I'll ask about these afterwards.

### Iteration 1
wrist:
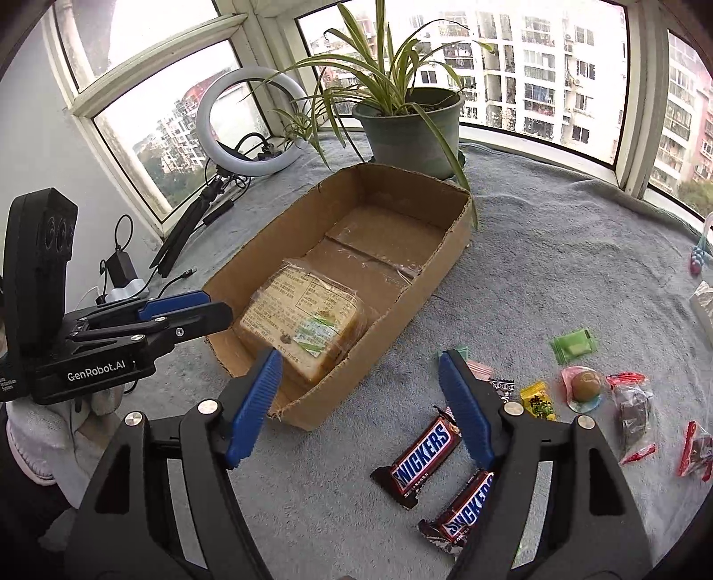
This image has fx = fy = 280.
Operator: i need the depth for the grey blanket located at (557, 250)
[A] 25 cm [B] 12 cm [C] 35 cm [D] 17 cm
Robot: A
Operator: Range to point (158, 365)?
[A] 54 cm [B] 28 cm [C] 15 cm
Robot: B
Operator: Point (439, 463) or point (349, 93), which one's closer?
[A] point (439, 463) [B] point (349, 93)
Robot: A

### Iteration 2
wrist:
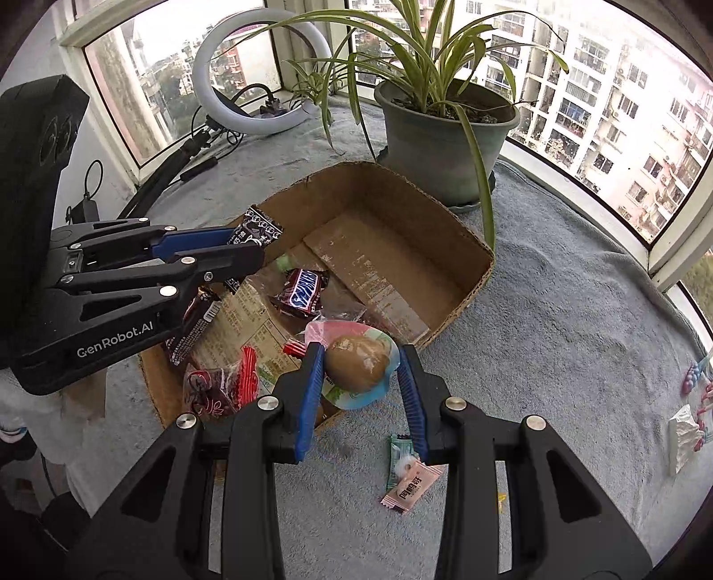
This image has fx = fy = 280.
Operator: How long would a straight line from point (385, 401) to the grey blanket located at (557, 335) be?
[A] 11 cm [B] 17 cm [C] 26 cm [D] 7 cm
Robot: B
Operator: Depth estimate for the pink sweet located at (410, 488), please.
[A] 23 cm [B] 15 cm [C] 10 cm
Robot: B
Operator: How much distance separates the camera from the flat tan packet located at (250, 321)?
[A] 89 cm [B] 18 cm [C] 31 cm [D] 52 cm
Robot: B
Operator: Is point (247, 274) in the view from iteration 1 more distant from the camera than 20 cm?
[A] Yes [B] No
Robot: A
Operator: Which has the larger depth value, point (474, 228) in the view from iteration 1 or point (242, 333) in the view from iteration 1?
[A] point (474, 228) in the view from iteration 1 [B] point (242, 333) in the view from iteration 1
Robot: A
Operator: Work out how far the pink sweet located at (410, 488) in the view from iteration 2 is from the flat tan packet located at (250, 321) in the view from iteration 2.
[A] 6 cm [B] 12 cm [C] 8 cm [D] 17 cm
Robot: D
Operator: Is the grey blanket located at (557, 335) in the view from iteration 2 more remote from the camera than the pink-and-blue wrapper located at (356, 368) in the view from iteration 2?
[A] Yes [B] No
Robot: A
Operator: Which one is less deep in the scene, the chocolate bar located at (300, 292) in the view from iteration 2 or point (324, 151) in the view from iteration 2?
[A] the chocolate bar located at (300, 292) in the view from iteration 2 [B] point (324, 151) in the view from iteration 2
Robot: A
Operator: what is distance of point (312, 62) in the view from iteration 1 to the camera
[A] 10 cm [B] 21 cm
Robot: B
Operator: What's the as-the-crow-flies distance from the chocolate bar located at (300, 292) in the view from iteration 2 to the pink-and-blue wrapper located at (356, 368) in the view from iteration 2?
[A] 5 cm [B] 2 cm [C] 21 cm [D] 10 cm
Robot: D
